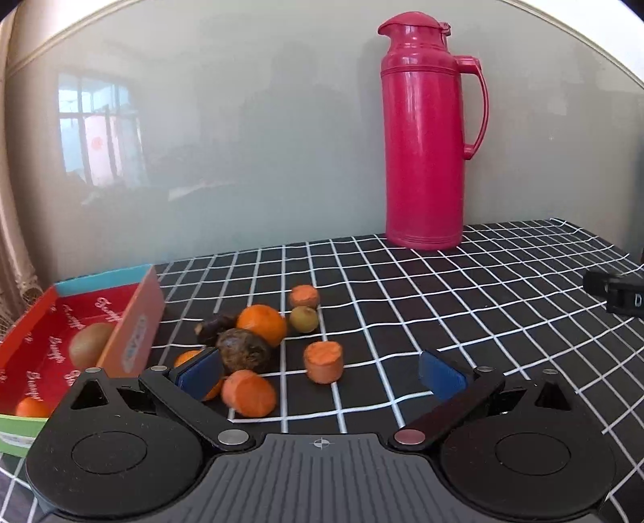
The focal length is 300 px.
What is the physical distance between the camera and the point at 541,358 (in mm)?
210

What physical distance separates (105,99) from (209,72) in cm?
21.2

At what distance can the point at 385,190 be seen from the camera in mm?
517

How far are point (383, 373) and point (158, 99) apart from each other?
53.7cm

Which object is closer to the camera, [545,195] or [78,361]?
[78,361]

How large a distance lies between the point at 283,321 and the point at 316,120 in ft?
1.179

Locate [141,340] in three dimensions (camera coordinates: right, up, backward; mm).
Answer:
(-170, -59, -244)

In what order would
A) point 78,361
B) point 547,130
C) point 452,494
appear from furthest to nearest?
point 547,130 > point 78,361 > point 452,494

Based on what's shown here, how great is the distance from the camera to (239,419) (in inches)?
7.54

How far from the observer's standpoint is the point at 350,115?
17.97 inches

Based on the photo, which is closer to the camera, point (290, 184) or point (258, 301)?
point (258, 301)

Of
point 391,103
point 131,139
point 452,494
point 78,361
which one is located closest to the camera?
point 452,494

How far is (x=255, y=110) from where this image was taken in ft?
1.428

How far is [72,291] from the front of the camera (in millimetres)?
296

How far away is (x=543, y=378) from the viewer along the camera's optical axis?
7.6 cm

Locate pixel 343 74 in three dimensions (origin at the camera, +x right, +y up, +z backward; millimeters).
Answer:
(36, 342, -424)

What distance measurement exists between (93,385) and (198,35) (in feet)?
1.814

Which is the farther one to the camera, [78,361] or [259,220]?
[259,220]

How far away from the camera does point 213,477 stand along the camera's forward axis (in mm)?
46

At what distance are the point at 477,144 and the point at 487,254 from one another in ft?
0.561

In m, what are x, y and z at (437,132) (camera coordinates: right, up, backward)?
(0.165, 0.207, -0.373)

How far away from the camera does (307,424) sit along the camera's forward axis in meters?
0.188

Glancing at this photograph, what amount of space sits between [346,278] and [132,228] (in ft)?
1.361
